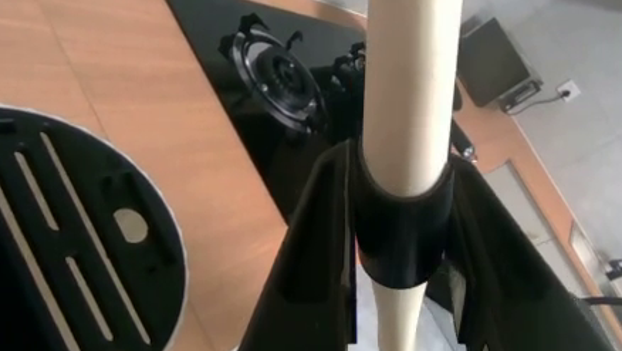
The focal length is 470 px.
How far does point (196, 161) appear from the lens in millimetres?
576

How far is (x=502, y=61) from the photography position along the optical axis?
161.1 centimetres

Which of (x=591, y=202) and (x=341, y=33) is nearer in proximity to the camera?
(x=341, y=33)

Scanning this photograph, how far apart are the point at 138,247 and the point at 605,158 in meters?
1.94

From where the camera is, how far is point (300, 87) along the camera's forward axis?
82.9cm

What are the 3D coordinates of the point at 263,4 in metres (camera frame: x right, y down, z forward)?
(-0.091, -0.329, 0.915)

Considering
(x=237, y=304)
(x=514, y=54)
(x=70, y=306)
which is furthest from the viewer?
(x=514, y=54)

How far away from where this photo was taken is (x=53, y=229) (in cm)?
21.0

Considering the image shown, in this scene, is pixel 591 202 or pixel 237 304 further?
pixel 591 202

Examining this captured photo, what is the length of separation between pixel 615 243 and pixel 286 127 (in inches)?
62.73

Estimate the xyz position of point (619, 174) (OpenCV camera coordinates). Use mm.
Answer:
(1211, -7, 1689)

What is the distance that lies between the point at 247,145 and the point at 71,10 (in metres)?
0.26

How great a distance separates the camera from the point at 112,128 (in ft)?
1.67

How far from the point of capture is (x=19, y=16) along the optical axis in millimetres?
492

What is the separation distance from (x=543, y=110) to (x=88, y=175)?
191.0 centimetres

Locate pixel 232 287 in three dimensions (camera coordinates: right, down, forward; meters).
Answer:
(-0.086, 0.125, 0.520)

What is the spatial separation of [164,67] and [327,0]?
2.188ft

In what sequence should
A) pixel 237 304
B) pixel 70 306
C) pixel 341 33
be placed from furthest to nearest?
pixel 341 33 > pixel 237 304 > pixel 70 306

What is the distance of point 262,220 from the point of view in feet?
2.01

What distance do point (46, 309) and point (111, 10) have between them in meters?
0.50

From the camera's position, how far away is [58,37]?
51.5 centimetres

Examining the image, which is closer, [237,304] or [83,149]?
[83,149]

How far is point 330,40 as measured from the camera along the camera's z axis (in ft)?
3.49
